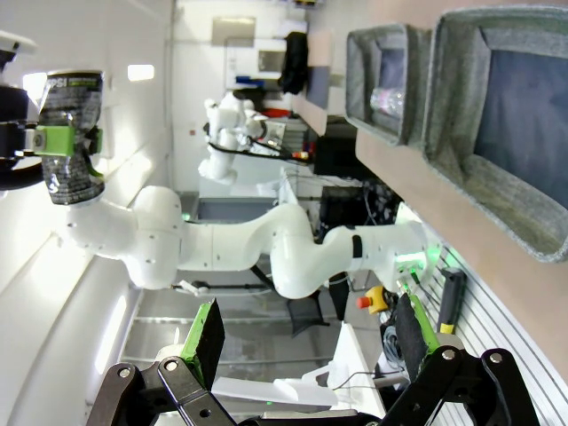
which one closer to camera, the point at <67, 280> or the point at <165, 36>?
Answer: The point at <67, 280>
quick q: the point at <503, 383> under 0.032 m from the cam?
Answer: No
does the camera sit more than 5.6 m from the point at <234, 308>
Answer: No
